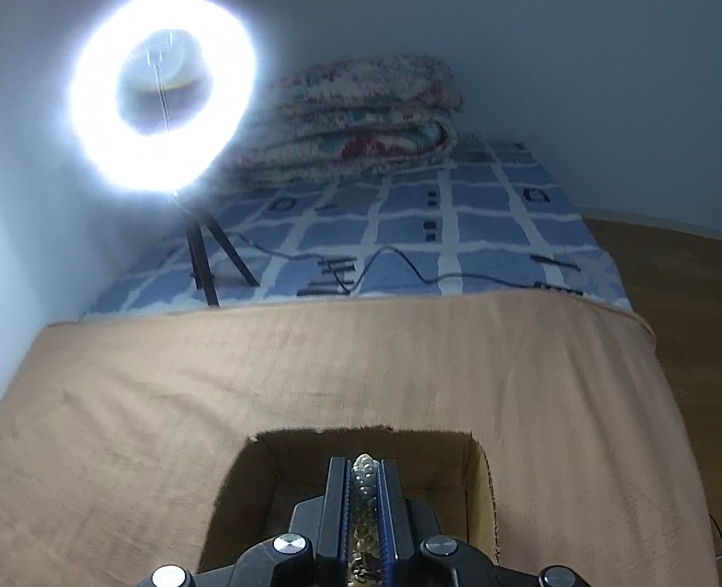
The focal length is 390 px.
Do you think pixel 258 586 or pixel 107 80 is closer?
pixel 258 586

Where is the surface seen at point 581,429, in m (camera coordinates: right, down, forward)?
(0.196, 0.111, 0.289)

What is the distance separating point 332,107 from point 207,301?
2.085ft

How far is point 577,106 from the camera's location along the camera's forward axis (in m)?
1.171

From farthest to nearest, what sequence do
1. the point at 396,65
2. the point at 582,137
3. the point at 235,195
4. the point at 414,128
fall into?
the point at 582,137 → the point at 235,195 → the point at 414,128 → the point at 396,65

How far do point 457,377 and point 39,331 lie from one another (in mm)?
761

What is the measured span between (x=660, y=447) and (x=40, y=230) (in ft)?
3.333

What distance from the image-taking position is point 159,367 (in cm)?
45.1

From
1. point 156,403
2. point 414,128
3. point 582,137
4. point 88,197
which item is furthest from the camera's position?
point 582,137

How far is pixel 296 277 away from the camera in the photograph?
60.7cm

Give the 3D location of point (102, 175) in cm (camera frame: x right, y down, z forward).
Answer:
(-59.7, -31.1, 74.7)

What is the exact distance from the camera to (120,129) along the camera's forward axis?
44.9cm

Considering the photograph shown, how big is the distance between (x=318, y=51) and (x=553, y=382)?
134.3 cm

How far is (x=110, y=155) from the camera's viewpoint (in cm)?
45.4

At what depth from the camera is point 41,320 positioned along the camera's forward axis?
591 millimetres

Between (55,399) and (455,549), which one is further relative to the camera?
(55,399)

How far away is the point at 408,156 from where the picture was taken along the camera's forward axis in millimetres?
978

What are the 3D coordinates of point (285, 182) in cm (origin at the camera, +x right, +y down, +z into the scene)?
(-20.8, -31.8, 105.9)

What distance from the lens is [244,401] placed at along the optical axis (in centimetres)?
38.0

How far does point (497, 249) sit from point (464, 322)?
0.220 m

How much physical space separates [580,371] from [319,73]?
91.2 centimetres

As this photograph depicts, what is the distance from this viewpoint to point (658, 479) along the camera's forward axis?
23.0 cm

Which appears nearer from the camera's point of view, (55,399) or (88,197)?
(55,399)
